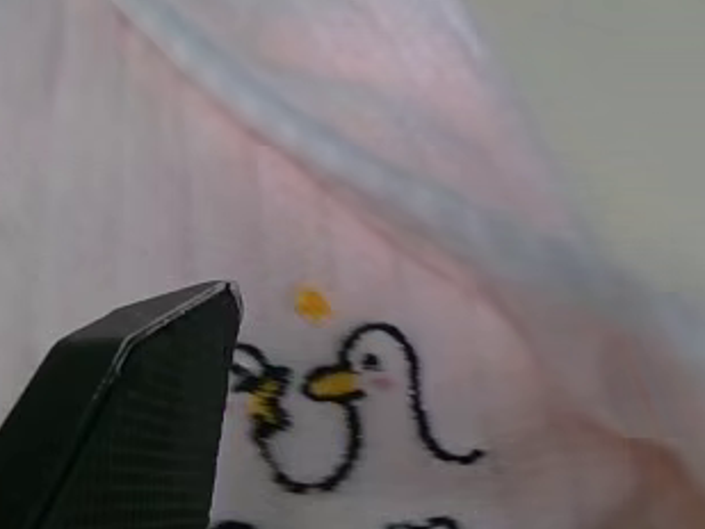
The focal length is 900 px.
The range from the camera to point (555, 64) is 0.219m.
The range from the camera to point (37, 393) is 0.074m.
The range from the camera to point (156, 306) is 0.093m.
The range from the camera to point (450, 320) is 0.169m.
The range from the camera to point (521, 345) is 0.169m.
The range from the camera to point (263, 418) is 0.151m.
